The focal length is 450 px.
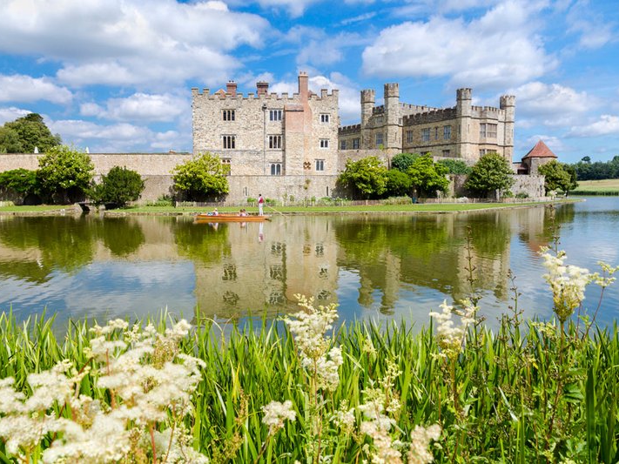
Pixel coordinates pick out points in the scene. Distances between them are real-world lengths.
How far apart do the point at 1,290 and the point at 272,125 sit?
4150 centimetres

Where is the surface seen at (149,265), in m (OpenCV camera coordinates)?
(-5.49, 1.13, 15.45)

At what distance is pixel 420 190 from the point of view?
54250mm

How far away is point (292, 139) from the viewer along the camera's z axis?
1990 inches

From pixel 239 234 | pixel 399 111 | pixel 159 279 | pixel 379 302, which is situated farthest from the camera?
pixel 399 111

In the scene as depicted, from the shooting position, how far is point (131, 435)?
1701 mm

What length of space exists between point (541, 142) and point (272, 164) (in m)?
42.5

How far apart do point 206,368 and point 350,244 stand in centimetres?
1637

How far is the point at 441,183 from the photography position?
52.7m

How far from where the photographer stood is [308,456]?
248 cm

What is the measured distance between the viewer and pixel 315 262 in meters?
16.0

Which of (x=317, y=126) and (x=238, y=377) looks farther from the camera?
(x=317, y=126)

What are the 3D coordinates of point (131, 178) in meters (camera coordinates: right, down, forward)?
(-17.48, -5.21, 44.15)

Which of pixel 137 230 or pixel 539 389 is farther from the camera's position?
pixel 137 230

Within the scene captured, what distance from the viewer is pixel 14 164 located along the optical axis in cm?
4922

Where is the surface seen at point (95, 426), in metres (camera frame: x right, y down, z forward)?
(-0.65, 0.59, 1.37)

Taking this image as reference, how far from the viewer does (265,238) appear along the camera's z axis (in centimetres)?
2281

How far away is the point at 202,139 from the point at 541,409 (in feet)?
163

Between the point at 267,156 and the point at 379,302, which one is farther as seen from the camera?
the point at 267,156

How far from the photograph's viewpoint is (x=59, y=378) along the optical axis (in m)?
1.68

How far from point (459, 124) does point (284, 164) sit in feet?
83.0

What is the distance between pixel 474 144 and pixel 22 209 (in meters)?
53.4

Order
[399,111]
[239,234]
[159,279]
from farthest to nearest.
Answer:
[399,111]
[239,234]
[159,279]
